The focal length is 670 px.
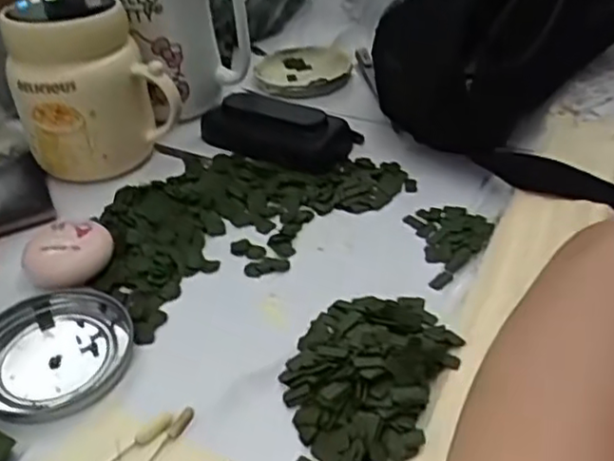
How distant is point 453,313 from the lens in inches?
13.57

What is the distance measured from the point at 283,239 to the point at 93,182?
149 mm

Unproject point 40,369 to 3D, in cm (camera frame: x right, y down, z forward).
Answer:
(-13.2, 6.9, 33.1)

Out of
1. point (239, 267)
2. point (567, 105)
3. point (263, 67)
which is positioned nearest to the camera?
point (239, 267)

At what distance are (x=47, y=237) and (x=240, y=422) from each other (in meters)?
0.161

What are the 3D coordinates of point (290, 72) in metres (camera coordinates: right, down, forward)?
(-0.014, -0.134, 0.573)

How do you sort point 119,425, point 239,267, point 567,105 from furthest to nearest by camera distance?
point 567,105
point 239,267
point 119,425

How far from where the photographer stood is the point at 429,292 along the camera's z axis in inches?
14.22

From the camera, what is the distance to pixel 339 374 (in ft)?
0.993

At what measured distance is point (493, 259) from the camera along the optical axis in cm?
37.1

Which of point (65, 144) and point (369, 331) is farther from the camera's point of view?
point (65, 144)

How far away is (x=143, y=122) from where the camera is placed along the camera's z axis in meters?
0.457

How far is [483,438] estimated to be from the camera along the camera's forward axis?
0.209m

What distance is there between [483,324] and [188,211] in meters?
0.190

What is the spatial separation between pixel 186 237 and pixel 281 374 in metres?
0.116

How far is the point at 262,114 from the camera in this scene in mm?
465

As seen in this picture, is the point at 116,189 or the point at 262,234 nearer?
the point at 262,234

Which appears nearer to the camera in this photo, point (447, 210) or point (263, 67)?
point (447, 210)

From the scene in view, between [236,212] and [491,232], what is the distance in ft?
0.507

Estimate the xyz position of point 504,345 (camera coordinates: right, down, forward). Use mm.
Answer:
(68, 40, 235)

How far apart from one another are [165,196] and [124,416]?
16.3 cm

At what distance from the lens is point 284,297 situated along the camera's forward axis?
363mm

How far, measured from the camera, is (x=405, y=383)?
29.6 cm
